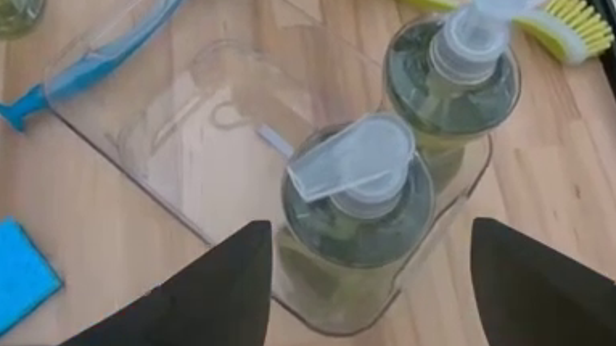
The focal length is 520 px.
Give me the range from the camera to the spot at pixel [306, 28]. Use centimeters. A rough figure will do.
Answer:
47 centimetres.
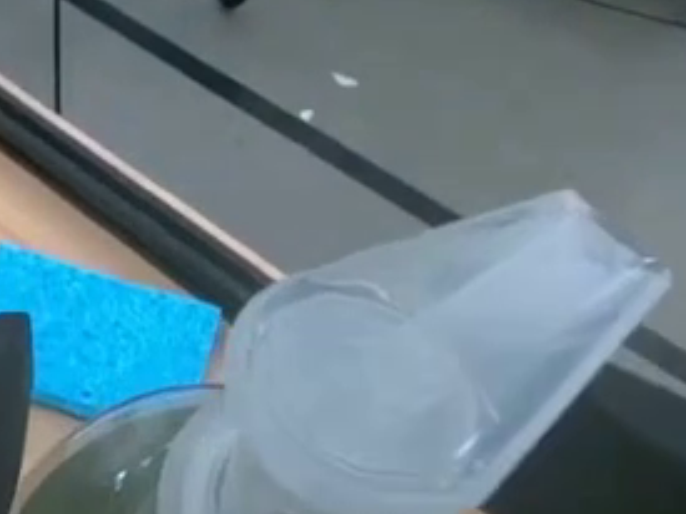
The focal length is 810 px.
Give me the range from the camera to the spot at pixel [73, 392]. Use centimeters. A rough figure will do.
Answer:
30 centimetres.
